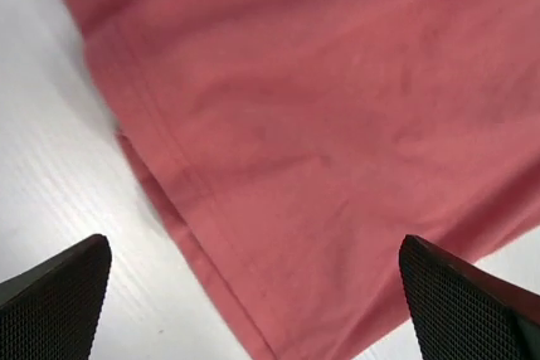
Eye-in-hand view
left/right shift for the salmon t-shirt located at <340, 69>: 4.8 centimetres right.
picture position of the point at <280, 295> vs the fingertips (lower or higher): Lower.
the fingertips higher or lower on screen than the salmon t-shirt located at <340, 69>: Lower.
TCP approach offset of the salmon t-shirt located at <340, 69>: 15.2 centimetres.
